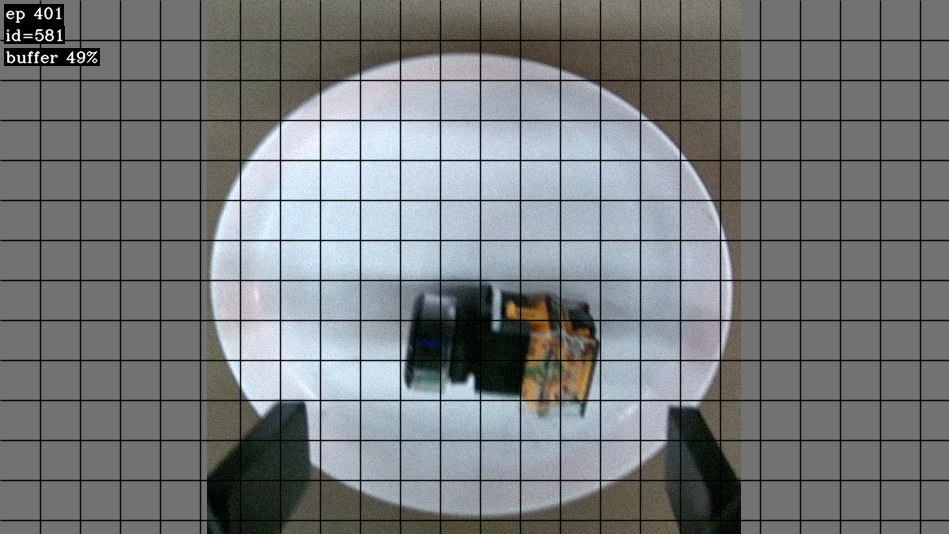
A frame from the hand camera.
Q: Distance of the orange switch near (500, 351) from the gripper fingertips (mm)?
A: 47 millimetres
